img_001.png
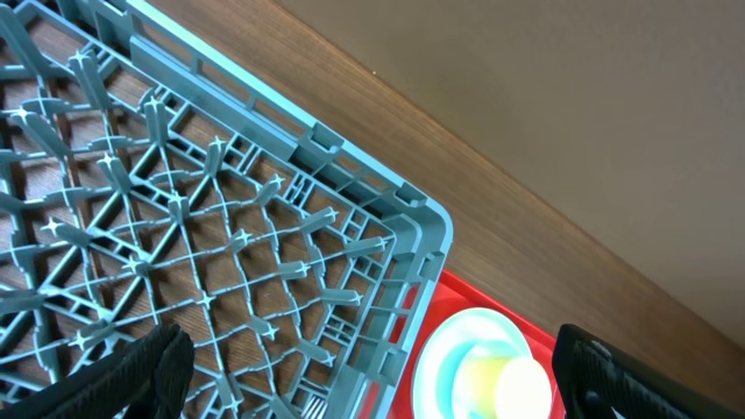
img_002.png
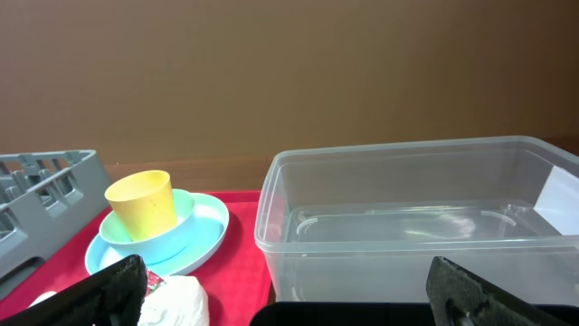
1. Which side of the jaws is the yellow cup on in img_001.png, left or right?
Right.
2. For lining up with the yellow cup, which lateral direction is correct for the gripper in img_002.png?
Left.
